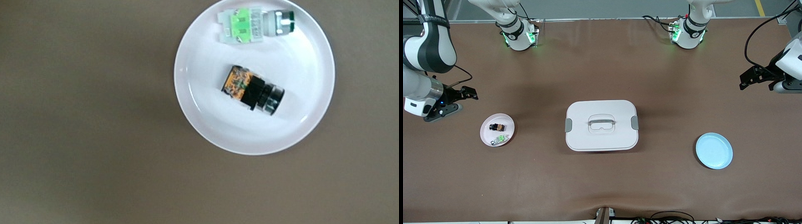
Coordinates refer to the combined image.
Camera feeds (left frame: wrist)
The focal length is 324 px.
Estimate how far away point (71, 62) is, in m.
0.398
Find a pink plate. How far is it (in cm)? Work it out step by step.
Pixel: (308, 112)
Opposite edges: (174, 74), (335, 74)
Span in the image = 335 - 174 = 161 px
True span ~ 18.6 cm
Depth = focal length * true span / span in the image = 324 * 18.6 / 161 = 37.4 cm
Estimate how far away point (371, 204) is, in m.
0.421
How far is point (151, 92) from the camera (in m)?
0.402
